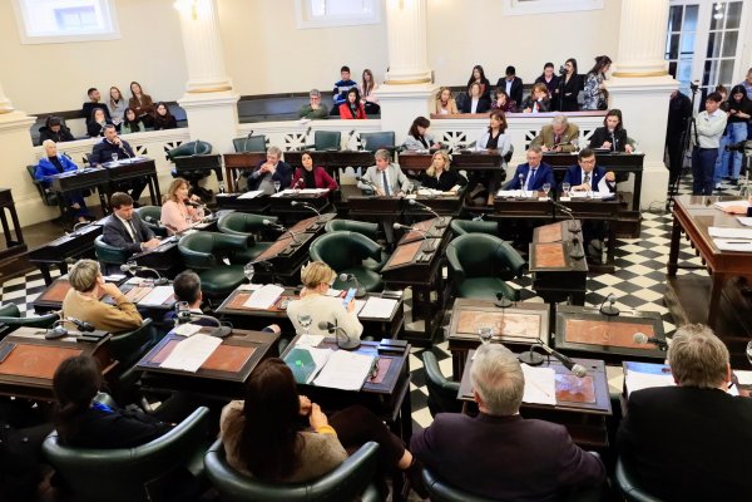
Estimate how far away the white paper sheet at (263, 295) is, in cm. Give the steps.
Endpoints: (243, 304), (284, 288)
Physical size ≈ 30.2 cm
Size in pixels = √((284 - 243)² + (304 - 288)²) = 44 px
Focal length ≈ 620 px
Distance from the camera = focal length × physical size / size in pixels = 620 × 30.2 / 44 = 425.5 cm
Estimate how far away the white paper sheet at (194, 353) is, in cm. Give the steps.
Endpoints: (159, 365), (222, 339)
Physical size ≈ 36.9 cm
Size in pixels = √((222 - 159)² + (365 - 339)²) = 68 px
Distance from the camera = focal length × physical size / size in pixels = 620 × 36.9 / 68 = 336.4 cm
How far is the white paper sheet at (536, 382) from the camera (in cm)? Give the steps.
Endpoints: (538, 366), (538, 404)
Physical size ≈ 17.4 cm
Size in pixels = 404 - 366 = 38 px
Distance from the camera = focal length × physical size / size in pixels = 620 × 17.4 / 38 = 283.9 cm
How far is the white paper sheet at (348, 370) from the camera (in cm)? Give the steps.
Endpoints: (313, 383), (375, 357)
Physical size ≈ 34.0 cm
Size in pixels = √((375 - 313)² + (383 - 357)²) = 67 px
Distance from the camera = focal length × physical size / size in pixels = 620 × 34.0 / 67 = 314.6 cm
